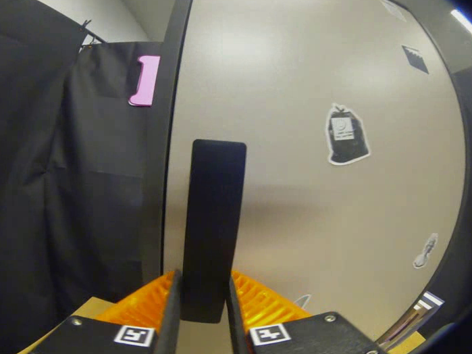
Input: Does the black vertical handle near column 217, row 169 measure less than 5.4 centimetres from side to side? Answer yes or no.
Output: Yes
